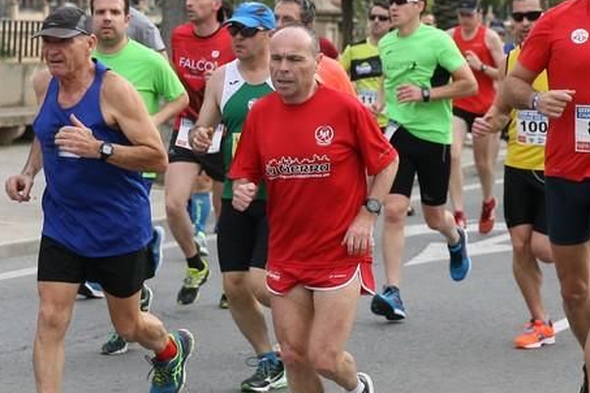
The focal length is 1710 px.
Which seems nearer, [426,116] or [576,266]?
[576,266]

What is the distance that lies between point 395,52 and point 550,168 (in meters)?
4.56

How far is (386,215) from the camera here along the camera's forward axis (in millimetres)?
10683

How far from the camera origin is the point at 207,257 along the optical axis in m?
13.0

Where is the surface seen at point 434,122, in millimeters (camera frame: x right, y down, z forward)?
(925, -489, 11384)

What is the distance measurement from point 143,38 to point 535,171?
2.94 m

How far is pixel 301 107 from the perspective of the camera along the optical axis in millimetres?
6626

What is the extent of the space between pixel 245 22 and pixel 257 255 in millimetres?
1098

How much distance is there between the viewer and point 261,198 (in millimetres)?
8132

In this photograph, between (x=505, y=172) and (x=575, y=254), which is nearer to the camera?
(x=575, y=254)

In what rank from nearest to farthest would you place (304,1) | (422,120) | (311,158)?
(311,158) → (304,1) → (422,120)

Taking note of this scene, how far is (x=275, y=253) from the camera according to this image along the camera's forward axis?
6659mm

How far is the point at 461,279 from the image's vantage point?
1170 centimetres

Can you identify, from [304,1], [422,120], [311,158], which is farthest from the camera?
[422,120]

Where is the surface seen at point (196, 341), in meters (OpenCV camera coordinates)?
(-0.56, 0.82, 9.61)

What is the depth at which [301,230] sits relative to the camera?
21.6 ft

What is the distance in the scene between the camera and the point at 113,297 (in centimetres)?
713

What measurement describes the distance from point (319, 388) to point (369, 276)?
0.48 metres

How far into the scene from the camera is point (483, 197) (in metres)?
15.5

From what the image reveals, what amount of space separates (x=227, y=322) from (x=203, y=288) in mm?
1409

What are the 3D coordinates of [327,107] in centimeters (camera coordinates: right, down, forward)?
(13, -34, 661)

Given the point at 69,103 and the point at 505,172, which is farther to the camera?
the point at 505,172

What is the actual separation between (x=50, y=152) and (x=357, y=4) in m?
28.4
